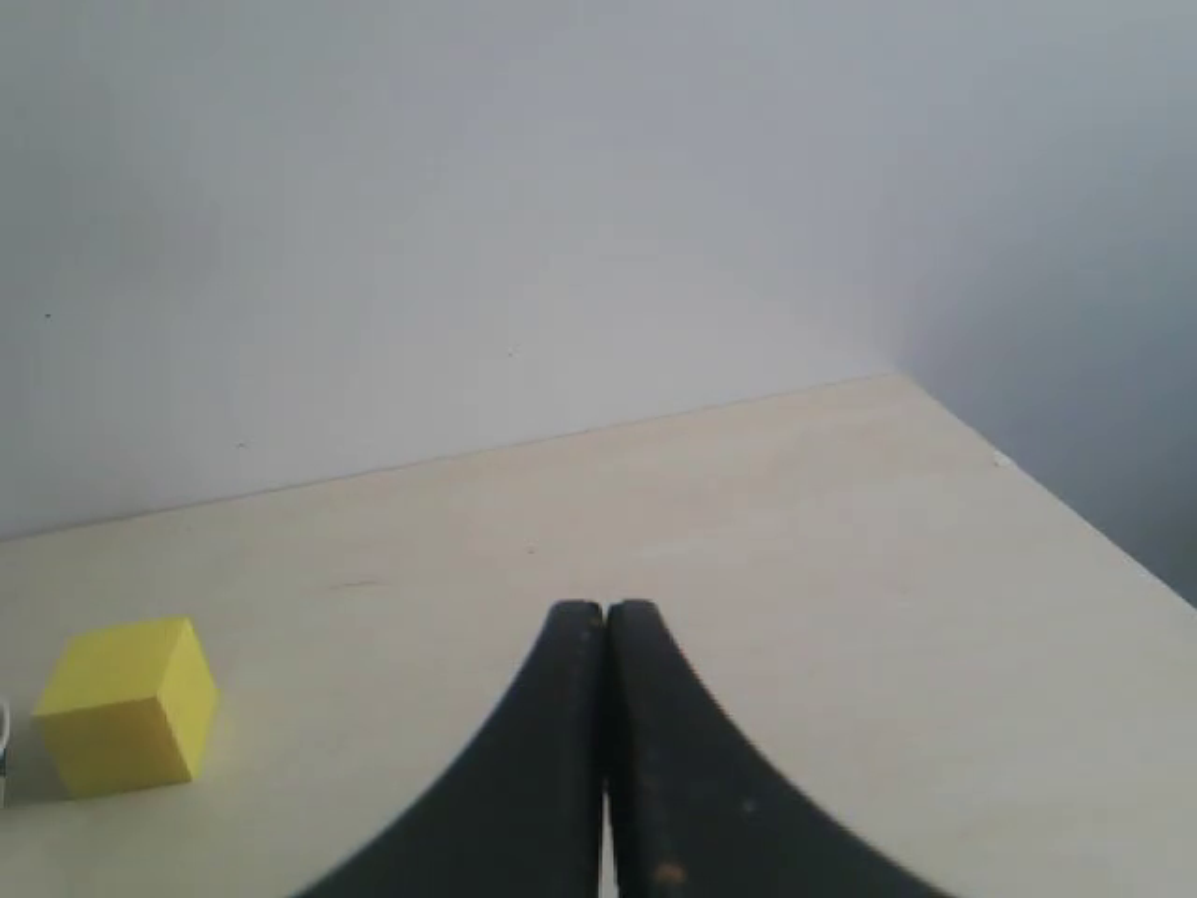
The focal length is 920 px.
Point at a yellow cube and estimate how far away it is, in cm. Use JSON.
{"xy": [128, 704], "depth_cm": 44.2}
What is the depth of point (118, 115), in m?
0.56
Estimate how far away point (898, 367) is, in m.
0.79
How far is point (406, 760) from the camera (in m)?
0.47
